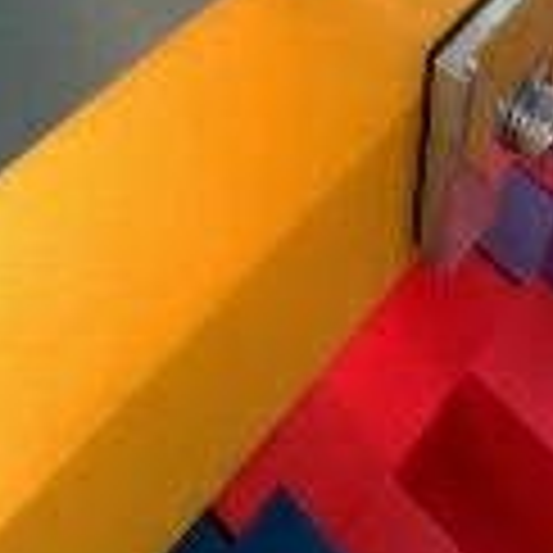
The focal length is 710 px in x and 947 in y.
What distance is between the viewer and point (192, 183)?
10.4 centimetres

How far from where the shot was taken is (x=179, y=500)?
11.1cm

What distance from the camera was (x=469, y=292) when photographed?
0.218 metres

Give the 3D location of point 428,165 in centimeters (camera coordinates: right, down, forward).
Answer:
(2.6, -1.4, 11.7)

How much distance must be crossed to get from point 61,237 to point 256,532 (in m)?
0.050

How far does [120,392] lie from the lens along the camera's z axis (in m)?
0.089

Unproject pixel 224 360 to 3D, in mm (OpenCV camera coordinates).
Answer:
(-7, 9, 101)

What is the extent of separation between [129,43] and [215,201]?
0.838ft

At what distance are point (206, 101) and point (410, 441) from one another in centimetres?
11.3

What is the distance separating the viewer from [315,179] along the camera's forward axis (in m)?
0.104

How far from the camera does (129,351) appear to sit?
0.092 m

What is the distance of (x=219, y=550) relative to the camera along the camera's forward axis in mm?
187

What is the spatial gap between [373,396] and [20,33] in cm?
23.3

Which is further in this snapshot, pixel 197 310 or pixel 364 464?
pixel 364 464

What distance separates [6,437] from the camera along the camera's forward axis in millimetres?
87

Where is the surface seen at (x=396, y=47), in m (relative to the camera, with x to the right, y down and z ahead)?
(0.020, -0.029, 0.117)

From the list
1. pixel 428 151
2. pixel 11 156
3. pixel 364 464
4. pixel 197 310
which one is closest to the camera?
pixel 197 310

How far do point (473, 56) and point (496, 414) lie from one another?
110 mm

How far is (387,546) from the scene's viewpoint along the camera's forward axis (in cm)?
17.3

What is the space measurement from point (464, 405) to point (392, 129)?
4.42 inches

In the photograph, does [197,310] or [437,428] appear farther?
[437,428]

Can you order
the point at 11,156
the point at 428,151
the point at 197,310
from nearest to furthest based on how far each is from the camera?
the point at 197,310 → the point at 428,151 → the point at 11,156

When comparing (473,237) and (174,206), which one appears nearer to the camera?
(174,206)
